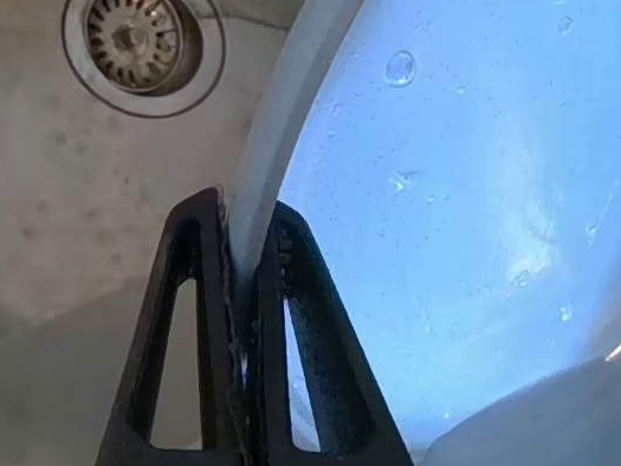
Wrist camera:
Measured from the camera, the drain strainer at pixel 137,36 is fifty-three centimetres away.
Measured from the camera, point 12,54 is forty-nine centimetres away.
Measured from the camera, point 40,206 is forty-eight centimetres away.
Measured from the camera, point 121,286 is forty-nine centimetres away.
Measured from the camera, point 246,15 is fifty-eight centimetres away.
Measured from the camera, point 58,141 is forty-nine centimetres away.
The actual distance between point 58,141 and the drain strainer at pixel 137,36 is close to ten centimetres.
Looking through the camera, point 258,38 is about fifty-eight centimetres away.
